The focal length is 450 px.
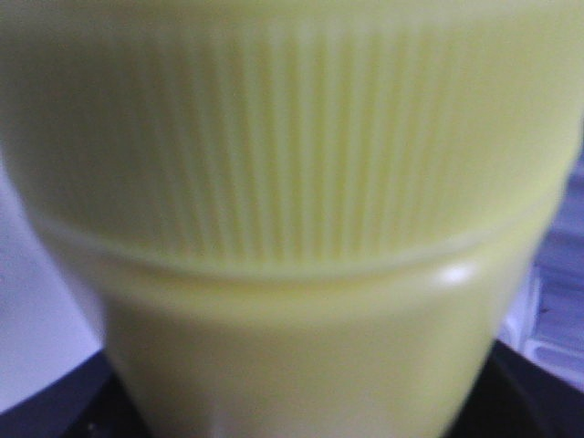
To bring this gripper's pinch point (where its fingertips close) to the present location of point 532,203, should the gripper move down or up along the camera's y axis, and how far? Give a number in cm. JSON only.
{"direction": "up", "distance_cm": 3.3}

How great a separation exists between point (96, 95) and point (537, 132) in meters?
0.05

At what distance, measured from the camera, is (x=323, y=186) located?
4.5 centimetres

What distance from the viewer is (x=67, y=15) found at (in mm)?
44

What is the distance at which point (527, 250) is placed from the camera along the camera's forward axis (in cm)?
6.7

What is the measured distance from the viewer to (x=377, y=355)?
0.06m

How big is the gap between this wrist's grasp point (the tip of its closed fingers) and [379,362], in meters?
0.06

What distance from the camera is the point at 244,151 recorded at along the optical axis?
0.144 feet

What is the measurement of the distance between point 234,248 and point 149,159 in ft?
0.04

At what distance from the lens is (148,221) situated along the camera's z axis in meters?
0.05

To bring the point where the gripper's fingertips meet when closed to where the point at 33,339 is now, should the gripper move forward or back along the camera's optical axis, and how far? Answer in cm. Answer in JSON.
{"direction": "forward", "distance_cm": 13.8}

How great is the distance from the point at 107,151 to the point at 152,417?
0.04 m

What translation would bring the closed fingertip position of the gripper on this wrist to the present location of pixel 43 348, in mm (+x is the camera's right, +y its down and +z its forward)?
(-144, 48, 144)

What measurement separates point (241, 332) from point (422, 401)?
38 millimetres

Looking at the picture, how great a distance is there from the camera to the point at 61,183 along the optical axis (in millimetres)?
53

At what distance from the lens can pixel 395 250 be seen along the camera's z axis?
0.160 ft

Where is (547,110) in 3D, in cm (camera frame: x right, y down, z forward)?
(3.2, -1.2, 5.7)

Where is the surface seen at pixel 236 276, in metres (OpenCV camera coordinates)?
(-0.005, 0.007, 0.047)

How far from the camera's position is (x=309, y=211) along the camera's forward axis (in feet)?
0.15

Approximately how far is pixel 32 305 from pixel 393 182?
261 millimetres

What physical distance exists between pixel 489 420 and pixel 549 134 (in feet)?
0.13

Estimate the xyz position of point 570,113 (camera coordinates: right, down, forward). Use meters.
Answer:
(0.038, -0.013, 0.061)
